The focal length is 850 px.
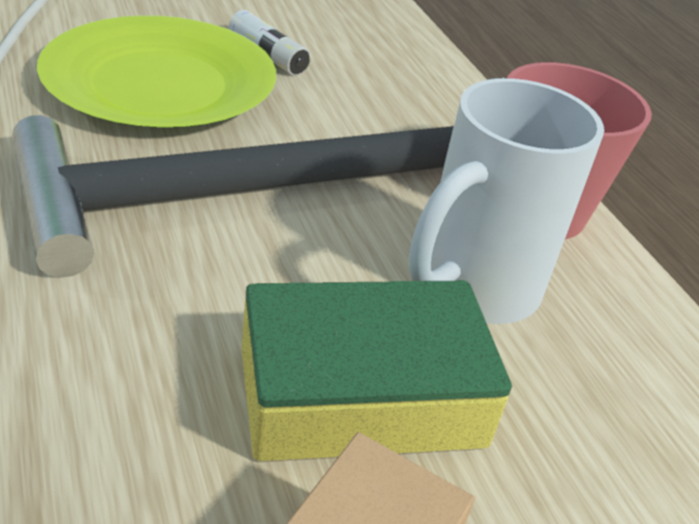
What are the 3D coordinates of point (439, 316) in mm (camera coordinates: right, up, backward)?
(39, -24, -371)

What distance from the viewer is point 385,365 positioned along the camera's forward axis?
13.53 inches

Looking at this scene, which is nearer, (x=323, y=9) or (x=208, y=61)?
(x=208, y=61)

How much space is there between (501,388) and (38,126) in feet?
0.95

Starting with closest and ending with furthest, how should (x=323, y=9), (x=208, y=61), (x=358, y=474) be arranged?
(x=358, y=474) < (x=208, y=61) < (x=323, y=9)

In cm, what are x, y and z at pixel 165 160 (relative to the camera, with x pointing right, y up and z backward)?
(-9.9, 5.5, -46.0)

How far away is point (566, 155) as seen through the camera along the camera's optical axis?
0.37 metres

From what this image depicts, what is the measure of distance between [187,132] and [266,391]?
25.4 centimetres

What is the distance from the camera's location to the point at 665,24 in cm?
269.7

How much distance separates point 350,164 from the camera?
0.50 m

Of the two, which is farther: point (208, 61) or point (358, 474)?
point (208, 61)

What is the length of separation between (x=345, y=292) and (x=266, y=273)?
0.08 meters

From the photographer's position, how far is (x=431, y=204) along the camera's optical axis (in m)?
0.37

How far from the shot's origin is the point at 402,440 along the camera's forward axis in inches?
13.91

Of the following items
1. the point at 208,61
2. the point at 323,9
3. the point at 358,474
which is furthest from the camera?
the point at 323,9

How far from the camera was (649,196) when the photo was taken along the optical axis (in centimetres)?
189.2

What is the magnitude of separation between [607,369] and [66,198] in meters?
0.28

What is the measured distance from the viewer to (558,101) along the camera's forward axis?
415 millimetres

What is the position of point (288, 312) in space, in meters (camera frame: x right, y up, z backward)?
(-0.026, -0.021, -0.360)

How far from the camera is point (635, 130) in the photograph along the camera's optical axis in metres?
0.45

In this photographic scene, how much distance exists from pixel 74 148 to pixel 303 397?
25.7 cm

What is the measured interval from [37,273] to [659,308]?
1.057 ft
